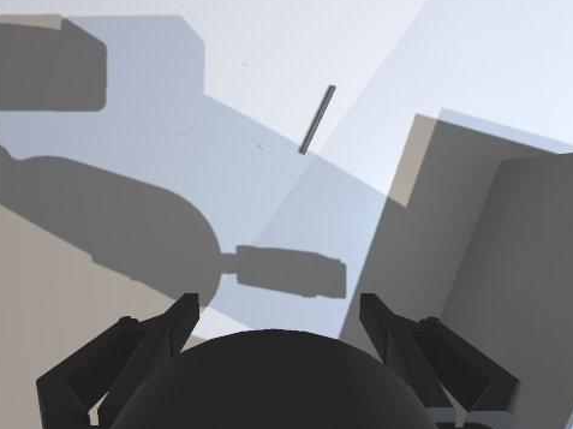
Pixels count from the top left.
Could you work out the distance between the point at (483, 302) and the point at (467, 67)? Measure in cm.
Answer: 11.8
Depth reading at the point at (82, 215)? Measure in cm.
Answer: 16.4
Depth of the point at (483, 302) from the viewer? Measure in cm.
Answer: 13.2
